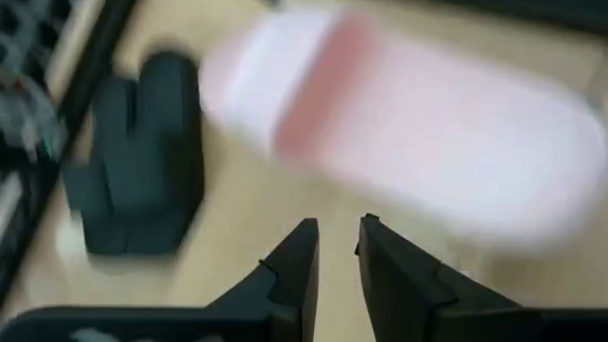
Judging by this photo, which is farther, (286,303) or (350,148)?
(350,148)

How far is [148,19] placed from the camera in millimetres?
479

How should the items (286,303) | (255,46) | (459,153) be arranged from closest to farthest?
1. (286,303)
2. (459,153)
3. (255,46)

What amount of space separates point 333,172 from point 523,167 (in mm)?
92

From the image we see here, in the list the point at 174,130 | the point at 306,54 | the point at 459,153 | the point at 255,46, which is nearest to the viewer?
the point at 459,153

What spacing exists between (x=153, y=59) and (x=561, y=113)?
385 mm

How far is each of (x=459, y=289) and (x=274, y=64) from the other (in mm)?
170

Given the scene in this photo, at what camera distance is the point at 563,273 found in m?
0.204

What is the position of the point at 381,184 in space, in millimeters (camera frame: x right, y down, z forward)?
(41, 7, 189)

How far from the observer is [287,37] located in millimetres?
205

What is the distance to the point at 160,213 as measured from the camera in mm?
340

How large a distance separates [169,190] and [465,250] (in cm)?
25.5

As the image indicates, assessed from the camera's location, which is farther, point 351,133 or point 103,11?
point 103,11

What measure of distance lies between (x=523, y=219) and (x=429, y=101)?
6.9 cm

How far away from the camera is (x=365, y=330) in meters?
0.206

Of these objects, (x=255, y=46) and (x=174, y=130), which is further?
(x=174, y=130)

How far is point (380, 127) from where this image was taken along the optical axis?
18.9 cm

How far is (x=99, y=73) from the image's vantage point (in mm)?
501

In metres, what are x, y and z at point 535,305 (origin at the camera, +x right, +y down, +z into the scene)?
(0.135, 0.079, 0.207)

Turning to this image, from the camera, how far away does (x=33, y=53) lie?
174.0 cm

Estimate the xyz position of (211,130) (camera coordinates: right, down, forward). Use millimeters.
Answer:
(-97, -42, 373)

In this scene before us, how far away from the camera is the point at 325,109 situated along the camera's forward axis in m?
0.196

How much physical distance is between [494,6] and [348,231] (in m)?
0.180
